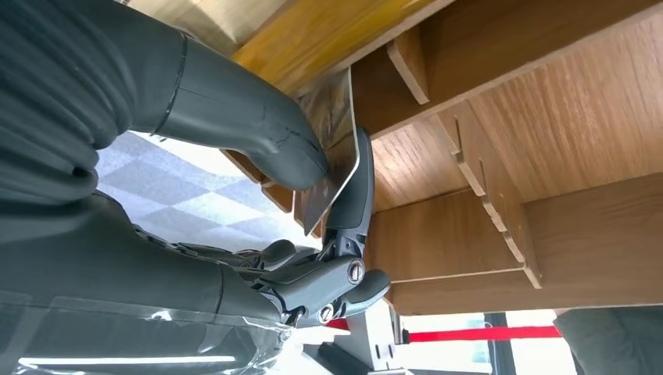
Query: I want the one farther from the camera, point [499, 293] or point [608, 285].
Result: point [499, 293]
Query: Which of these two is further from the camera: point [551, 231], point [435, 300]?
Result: point [435, 300]
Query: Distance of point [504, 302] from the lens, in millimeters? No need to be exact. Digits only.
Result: 227
